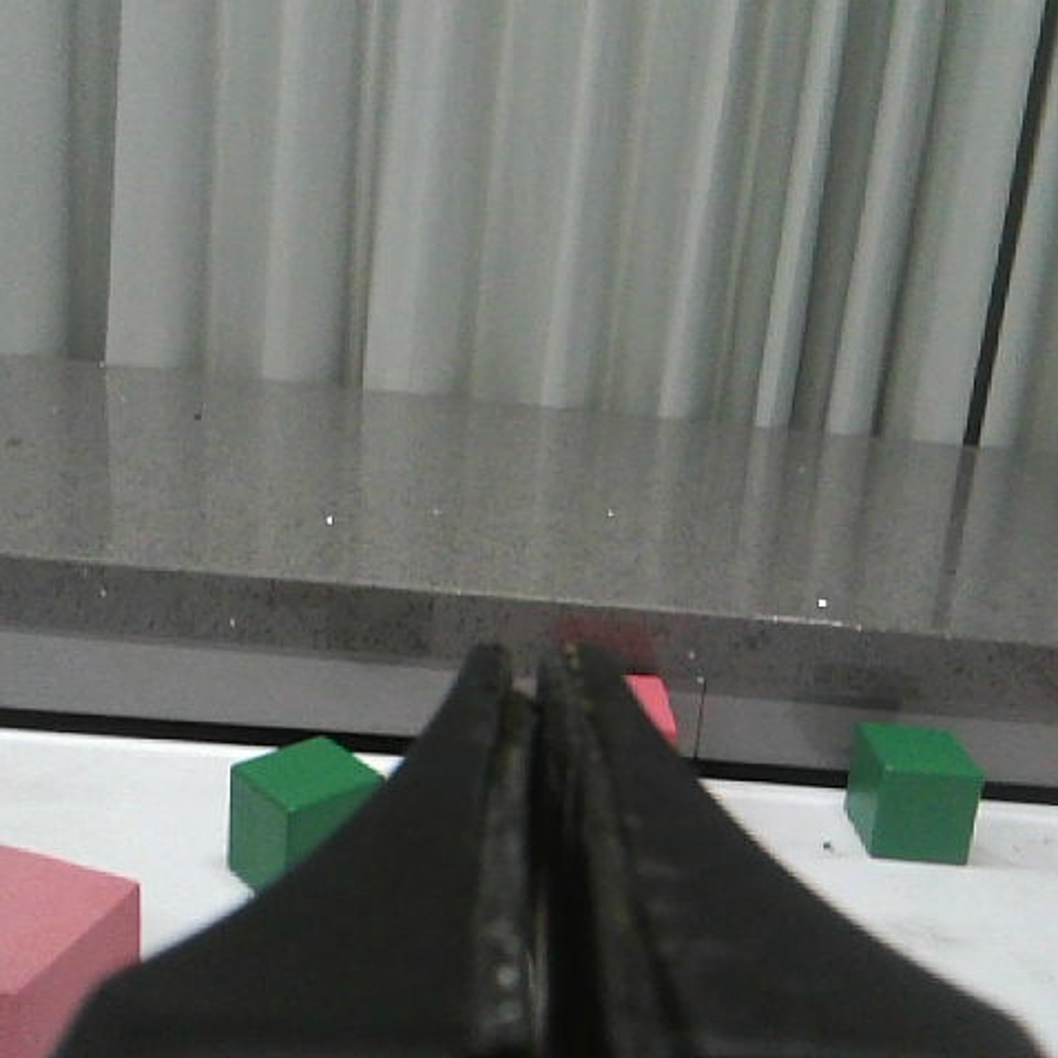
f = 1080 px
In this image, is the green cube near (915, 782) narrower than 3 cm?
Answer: No
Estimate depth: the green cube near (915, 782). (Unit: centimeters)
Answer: 53 cm
